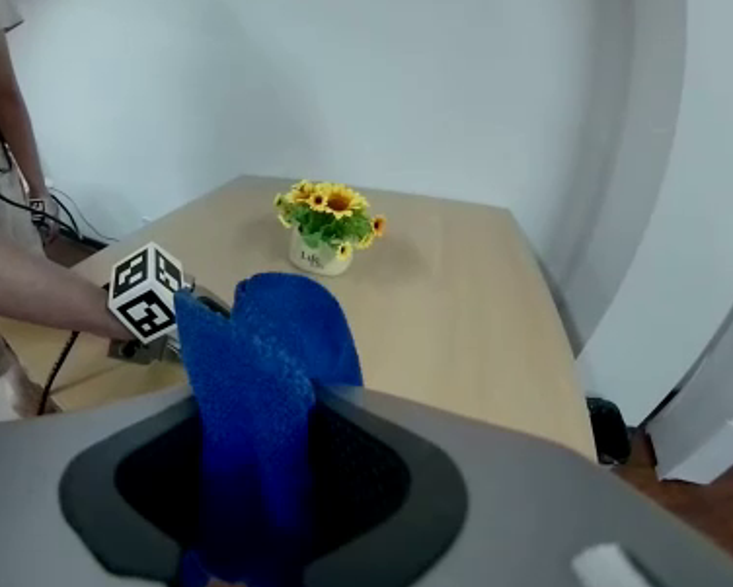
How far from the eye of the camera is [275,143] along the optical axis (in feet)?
2.96

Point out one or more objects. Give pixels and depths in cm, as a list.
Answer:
- blue cloth (260, 373): 8.8 cm

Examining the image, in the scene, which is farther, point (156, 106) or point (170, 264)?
point (156, 106)

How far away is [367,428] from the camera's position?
80 mm

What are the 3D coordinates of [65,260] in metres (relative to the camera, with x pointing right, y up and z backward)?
(-2.306, 0.168, -1.518)

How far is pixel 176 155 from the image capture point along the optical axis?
997 mm

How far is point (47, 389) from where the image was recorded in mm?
250

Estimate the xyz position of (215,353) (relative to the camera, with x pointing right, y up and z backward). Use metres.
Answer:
(-0.047, -0.021, -0.086)

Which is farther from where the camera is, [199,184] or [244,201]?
[199,184]

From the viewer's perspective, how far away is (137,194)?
117.5cm

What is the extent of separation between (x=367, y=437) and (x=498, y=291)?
0.59 m

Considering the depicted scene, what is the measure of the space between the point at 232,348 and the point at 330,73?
3.097 feet

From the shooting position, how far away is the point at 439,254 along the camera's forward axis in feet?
2.23

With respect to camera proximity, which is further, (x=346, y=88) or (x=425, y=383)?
(x=346, y=88)

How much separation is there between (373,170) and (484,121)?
36.2 centimetres

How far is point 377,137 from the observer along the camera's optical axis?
841mm

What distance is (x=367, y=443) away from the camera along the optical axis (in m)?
0.08

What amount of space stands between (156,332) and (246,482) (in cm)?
27.6
